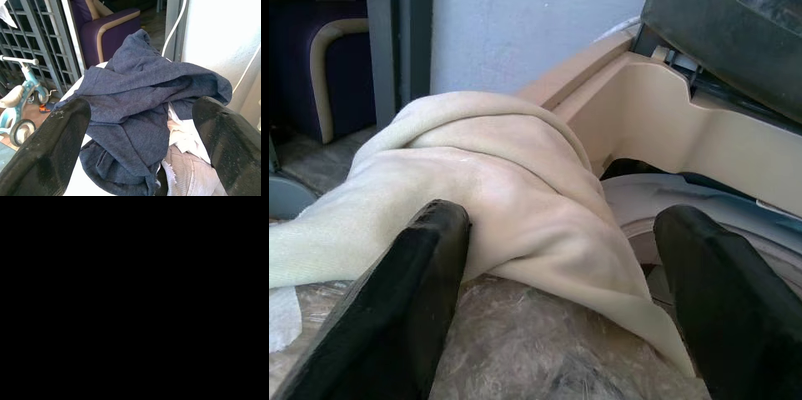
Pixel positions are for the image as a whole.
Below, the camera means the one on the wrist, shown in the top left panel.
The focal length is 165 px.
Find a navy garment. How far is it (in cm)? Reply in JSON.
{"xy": [143, 93], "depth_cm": 20.4}
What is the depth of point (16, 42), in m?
1.113
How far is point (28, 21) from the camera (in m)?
1.012
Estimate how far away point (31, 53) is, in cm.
111.2
